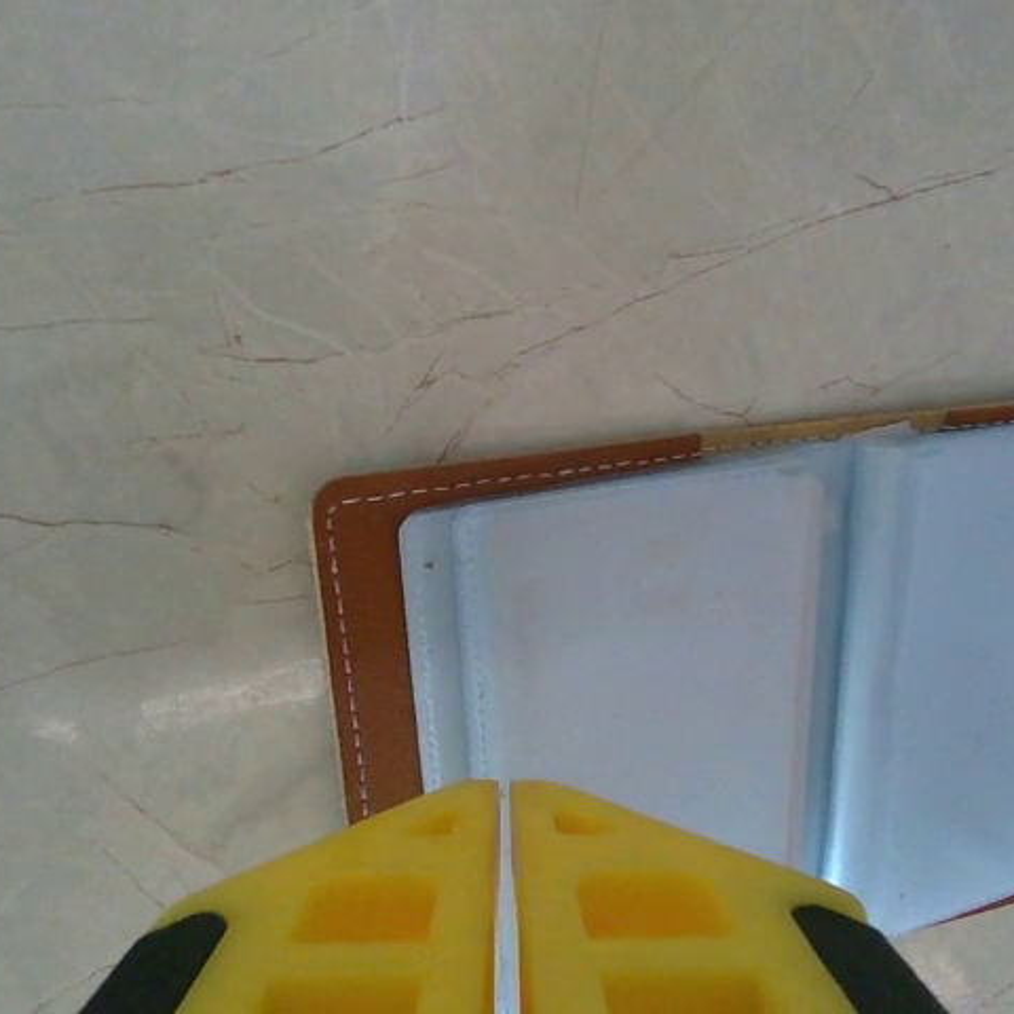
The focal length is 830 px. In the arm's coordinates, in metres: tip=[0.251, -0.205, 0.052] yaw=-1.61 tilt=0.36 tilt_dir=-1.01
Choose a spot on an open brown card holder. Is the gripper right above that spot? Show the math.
Open brown card holder: at (364, 634)
Spot straight below the gripper: (446, 709)
Gap right in the image ~ -0.010 m
Gap up in the image ~ 0.011 m
Image right, in the arm's axes = (cos(yaw), sin(yaw)) = (cos(-1.61), sin(-1.61)) = (-0.039, -0.999)
Image up, in the arm's axes = (-sin(yaw), cos(yaw)) = (0.999, -0.039)
Move = gap right * image right + gap up * image up = -0.010 * (-0.039, -0.999) + 0.011 * (0.999, -0.039) = (0.011, 0.010) m
New position = tip + move = (0.251, -0.205) + (0.011, 0.010) = (0.262, -0.195) m
Distance to move = sqrt(0.011**2 + 0.010**2) = 0.015 m
Lined up (within 0.02 m)? 0.015 < 0.02, so yes
